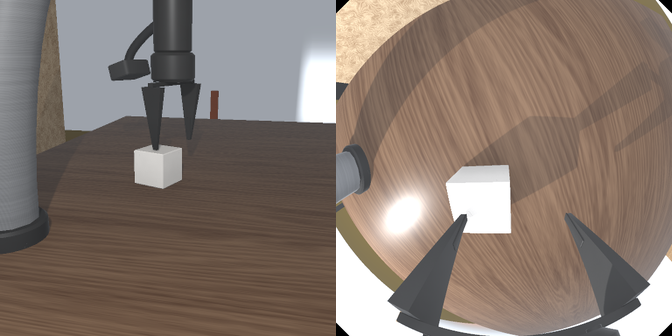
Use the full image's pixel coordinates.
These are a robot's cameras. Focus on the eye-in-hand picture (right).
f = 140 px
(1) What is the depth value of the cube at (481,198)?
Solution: Maybe 4.4 inches.
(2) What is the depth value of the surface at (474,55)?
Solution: Maybe 4.8 inches.
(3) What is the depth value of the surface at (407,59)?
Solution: Maybe 4.6 inches.
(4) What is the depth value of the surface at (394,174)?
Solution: Maybe 6.4 inches.
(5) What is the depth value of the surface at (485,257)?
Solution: Maybe 7.9 inches.
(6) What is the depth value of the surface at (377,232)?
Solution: Maybe 8.0 inches.
